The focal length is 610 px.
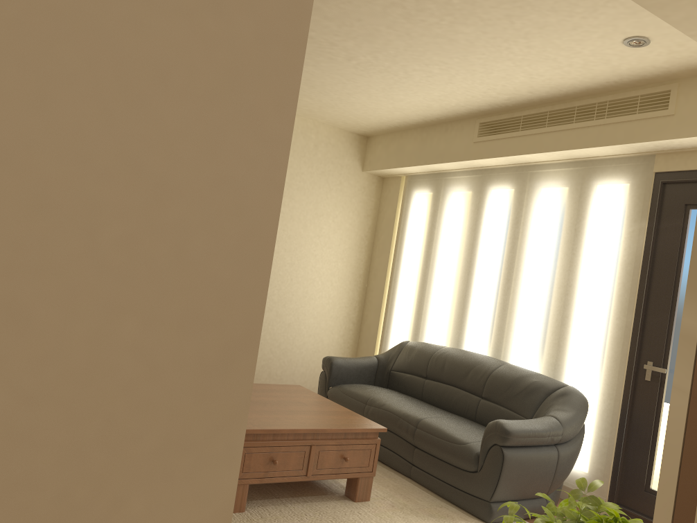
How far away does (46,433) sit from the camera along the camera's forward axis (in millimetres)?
498

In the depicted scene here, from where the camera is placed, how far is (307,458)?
3655 mm

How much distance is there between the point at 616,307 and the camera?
4445mm

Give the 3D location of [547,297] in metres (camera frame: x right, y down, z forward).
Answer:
(1.61, 0.29, 4.96)

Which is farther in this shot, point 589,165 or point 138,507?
point 589,165

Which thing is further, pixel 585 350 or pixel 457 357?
pixel 457 357

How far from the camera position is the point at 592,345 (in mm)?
4565

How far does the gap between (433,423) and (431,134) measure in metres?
2.91

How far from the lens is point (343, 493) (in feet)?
13.1

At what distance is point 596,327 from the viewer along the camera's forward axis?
4.56 metres

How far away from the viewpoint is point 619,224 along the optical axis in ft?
14.8

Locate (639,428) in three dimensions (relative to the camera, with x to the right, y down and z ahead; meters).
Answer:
(1.99, 1.15, 4.22)

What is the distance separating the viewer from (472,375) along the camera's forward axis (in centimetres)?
495

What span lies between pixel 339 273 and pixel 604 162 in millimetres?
3149

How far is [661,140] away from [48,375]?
4.32 meters

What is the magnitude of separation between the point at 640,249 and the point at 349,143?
11.4 feet

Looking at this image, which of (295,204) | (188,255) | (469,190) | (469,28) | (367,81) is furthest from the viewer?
(295,204)

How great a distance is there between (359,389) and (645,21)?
11.3ft

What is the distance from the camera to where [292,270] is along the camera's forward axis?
259 inches

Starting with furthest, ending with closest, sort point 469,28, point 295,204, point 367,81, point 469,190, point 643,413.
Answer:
point 295,204
point 469,190
point 367,81
point 643,413
point 469,28

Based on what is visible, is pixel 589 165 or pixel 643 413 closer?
pixel 643 413

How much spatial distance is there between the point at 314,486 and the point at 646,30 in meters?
3.39

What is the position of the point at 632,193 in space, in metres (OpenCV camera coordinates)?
(2.06, -0.49, 4.46)
